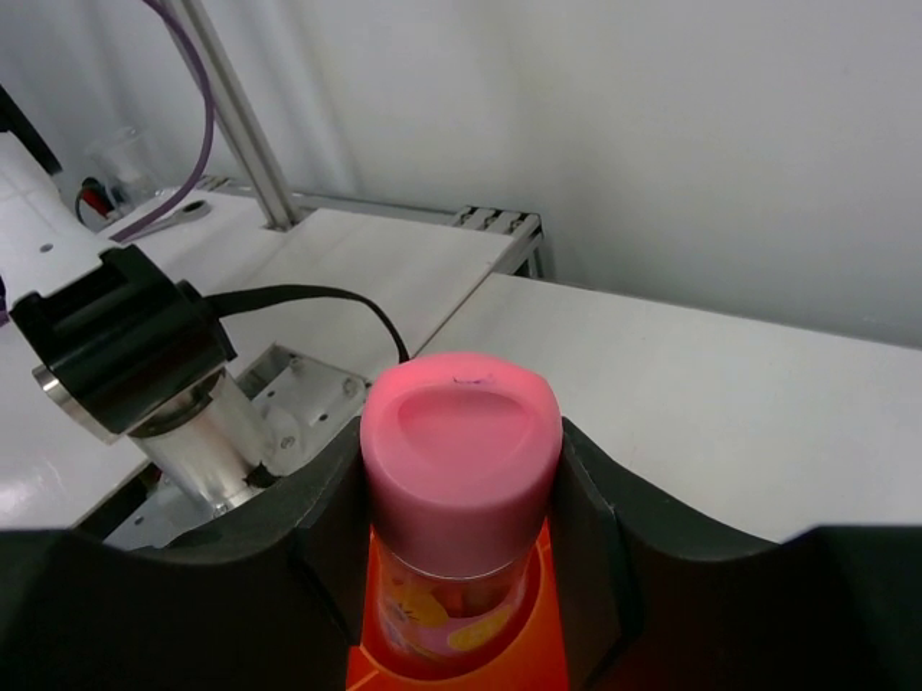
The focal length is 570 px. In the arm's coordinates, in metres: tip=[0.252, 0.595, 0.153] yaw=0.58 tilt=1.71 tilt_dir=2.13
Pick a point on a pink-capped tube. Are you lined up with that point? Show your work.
Pink-capped tube: at (461, 432)
Going straight down, the gripper lands at: (460, 434)
Error right in the image ≈ 0.006 m
Error up in the image ≈ -0.023 m
Image right, in the arm's axes = (cos(yaw), sin(yaw)) = (cos(0.58), sin(0.58)) = (0.836, 0.548)
Image up, in the arm's axes = (-sin(yaw), cos(yaw)) = (-0.548, 0.836)
Move = error right * image right + error up * image up = 0.006 * (0.836, 0.548) + (-0.023) * (-0.548, 0.836) = (0.018, -0.016) m
Target = tip + move = (0.252, 0.595) + (0.018, -0.016) = (0.270, 0.579) m
Distance to move = sqrt(0.018^2 + (-0.016)^2) = 0.024 m
Lined up (within 0.02 m)? 0.024 >= 0.02, so no
